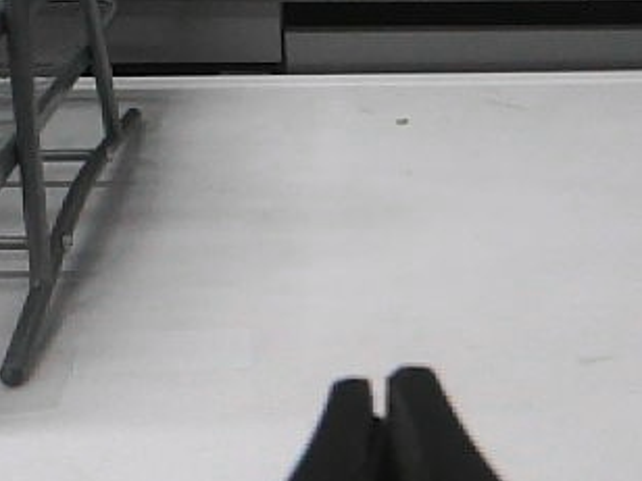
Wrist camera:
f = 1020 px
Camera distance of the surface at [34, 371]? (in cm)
45.0 centimetres.
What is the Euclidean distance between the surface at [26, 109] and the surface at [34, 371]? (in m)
0.113 metres.
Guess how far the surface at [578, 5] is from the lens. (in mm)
734 millimetres.
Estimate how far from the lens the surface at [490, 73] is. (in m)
0.749 metres.
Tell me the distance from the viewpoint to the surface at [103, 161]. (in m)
0.589 metres.
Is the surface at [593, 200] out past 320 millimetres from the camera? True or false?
True.
